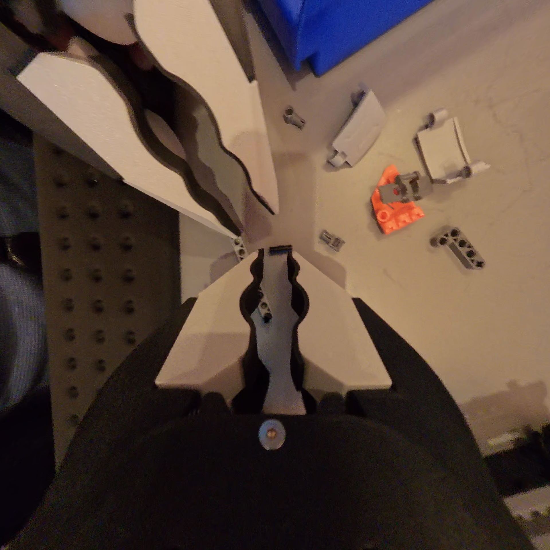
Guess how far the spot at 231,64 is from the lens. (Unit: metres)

0.084 metres.

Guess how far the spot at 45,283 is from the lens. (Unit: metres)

0.165 metres.

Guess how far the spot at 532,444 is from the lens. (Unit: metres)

0.150 metres.

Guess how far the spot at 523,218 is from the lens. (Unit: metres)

0.145 metres.

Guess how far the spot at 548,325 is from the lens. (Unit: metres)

0.147 metres.

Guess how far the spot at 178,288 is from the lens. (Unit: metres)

0.170 metres.

